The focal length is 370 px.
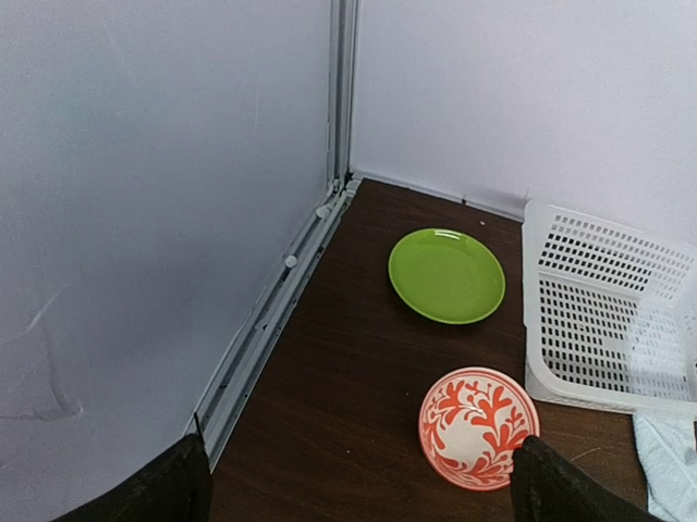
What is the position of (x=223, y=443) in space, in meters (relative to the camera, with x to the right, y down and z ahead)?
(-0.132, 0.168, 0.318)

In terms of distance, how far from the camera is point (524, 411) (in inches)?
11.83

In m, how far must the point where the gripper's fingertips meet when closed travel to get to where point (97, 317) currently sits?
0.203

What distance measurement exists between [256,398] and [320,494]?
11.6cm

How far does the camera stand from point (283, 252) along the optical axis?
52.5cm

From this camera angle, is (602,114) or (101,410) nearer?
(101,410)

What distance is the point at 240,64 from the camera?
0.892ft

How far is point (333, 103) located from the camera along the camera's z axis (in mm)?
512

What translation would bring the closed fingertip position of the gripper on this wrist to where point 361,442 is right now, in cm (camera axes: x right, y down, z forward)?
(0.2, 11.1, 23.6)

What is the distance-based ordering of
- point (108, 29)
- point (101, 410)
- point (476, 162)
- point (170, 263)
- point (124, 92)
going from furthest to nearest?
point (476, 162), point (170, 263), point (101, 410), point (124, 92), point (108, 29)

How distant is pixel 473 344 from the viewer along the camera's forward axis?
40.3 cm

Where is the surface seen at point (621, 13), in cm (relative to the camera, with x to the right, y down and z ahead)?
(32.9, -32.3, 29.5)

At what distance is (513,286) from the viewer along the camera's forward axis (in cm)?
45.8

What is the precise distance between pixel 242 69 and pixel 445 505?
0.438 m

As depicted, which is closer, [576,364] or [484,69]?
[576,364]

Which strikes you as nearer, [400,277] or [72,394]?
[72,394]

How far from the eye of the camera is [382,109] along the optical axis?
522 mm

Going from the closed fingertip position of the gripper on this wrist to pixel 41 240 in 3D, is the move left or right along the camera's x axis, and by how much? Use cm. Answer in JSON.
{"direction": "left", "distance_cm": 16.7}

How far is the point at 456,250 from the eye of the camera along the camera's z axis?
19.00 inches

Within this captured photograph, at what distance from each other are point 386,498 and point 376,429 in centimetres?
7.1

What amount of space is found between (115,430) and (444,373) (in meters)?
0.325

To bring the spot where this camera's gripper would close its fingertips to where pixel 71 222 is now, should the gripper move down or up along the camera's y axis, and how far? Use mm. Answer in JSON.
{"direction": "up", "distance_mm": 81}

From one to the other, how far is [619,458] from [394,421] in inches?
10.78

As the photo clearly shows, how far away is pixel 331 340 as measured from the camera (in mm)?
398

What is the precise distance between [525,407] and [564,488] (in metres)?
0.271

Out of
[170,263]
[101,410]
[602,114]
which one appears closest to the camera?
[101,410]

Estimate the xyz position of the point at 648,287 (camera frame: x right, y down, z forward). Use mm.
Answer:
(432, 22, 426)
